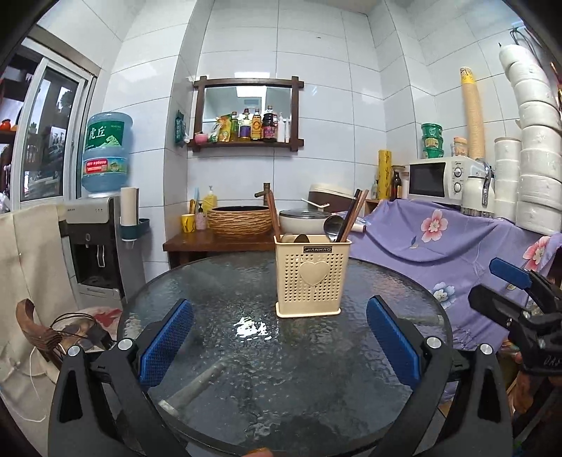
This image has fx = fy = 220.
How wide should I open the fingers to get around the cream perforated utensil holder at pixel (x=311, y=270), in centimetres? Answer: 13.2 cm
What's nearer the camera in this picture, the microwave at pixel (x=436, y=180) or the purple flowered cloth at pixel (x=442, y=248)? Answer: the purple flowered cloth
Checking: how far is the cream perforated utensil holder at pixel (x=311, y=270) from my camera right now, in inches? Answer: 15.4 in
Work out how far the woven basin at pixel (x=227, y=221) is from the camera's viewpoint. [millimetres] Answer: 1026 mm
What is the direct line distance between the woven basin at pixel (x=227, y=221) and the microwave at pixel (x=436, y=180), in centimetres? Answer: 111.9 cm
